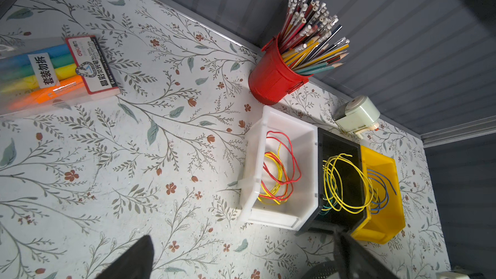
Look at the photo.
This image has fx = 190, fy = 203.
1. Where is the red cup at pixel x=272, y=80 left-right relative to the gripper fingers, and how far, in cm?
Right 6 cm.
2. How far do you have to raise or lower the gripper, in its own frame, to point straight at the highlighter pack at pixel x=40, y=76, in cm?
Up 5 cm.
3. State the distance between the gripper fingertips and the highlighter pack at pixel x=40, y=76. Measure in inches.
13 in.
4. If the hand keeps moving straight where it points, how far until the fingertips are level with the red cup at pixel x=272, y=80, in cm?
31 cm.
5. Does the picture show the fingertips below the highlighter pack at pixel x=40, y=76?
Yes.
